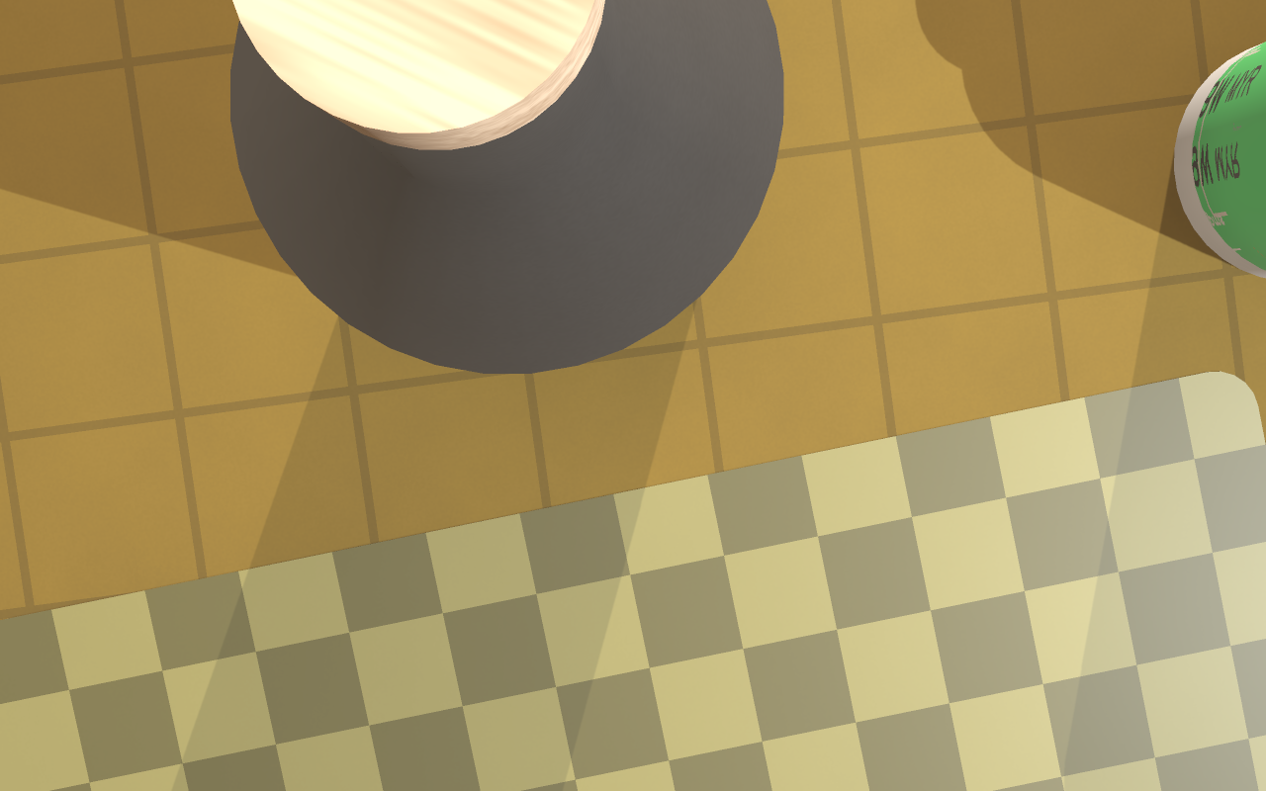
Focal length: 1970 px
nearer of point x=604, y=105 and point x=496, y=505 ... point x=604, y=105
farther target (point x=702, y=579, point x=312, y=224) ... point x=702, y=579
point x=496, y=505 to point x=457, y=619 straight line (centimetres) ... 2.8
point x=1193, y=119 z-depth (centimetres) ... 44.4
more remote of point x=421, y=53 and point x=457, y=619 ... point x=457, y=619
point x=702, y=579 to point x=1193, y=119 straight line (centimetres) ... 15.3
